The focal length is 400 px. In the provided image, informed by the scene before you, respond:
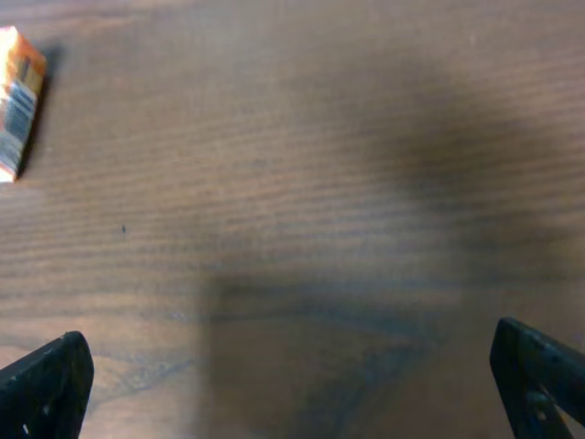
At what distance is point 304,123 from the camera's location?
16.9 centimetres

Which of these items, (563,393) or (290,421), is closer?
(563,393)

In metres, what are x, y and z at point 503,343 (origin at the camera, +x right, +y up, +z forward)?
(0.049, -0.029, 0.092)

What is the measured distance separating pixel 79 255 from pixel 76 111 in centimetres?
7.8

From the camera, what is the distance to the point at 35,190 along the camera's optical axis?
0.178 metres

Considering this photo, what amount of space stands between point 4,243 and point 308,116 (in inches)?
5.69

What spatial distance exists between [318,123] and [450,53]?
6.5 centimetres

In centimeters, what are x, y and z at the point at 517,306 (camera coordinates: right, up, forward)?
(7.2, -2.8, 12.8)

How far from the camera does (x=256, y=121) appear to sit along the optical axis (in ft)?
0.568

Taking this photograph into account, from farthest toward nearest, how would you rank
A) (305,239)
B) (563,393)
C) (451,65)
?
(451,65), (305,239), (563,393)

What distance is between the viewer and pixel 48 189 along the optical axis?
0.177m

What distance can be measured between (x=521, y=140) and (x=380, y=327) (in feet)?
0.291

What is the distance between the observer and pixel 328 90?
17.3 cm

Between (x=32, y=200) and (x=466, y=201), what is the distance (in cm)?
18.4

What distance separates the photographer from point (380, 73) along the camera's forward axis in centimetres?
17.3

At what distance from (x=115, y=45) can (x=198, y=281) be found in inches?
5.65

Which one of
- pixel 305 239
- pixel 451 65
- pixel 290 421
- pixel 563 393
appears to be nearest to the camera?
pixel 563 393

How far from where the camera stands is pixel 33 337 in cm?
15.1

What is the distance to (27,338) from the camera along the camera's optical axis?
0.495ft

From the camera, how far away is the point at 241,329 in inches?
5.46

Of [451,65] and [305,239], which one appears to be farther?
[451,65]

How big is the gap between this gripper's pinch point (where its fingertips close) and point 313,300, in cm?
4.5

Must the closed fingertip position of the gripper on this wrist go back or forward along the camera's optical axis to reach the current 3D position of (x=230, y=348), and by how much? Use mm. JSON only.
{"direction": "forward", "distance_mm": 42}

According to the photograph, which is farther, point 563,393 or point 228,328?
point 228,328

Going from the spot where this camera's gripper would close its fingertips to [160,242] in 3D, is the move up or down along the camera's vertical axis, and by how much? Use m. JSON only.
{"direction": "up", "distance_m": 0.025}

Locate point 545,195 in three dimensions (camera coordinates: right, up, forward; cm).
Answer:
(8.9, 0.8, 14.0)

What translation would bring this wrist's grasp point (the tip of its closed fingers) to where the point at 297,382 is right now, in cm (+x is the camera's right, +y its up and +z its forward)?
(0.4, -1.9, 3.4)
